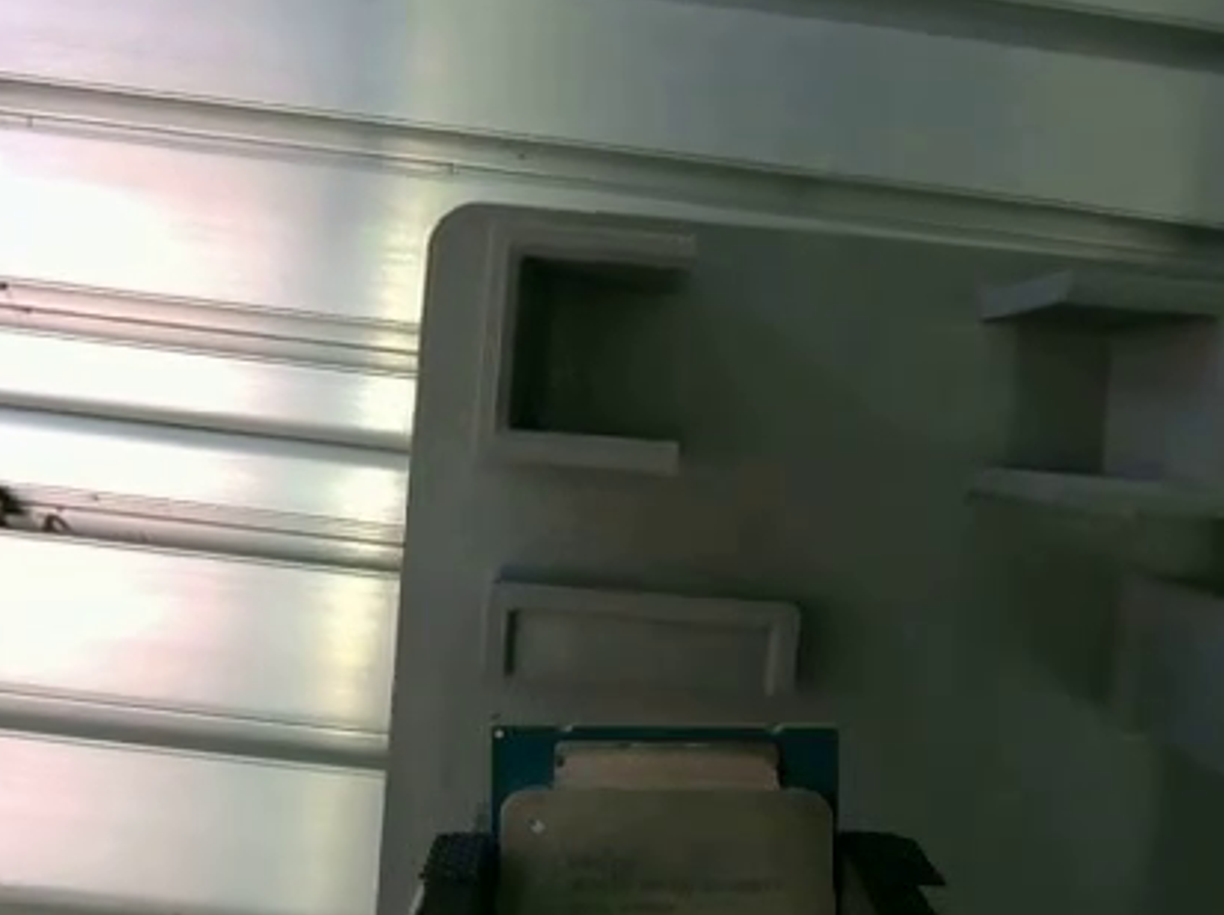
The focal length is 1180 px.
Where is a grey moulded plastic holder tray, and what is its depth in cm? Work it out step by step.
Pixel: (1133, 368)
Edges: (1106, 511), (1119, 278)
Size in the image = √((1119 − 1106)² + (511 − 278)²) = 233 px
True size ≈ 3.9 cm
Depth = focal length × true size / size in the image = 1180 × 3.9 / 233 = 19.8 cm
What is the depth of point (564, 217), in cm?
22.5
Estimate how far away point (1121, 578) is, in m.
0.230
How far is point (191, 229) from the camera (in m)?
0.230
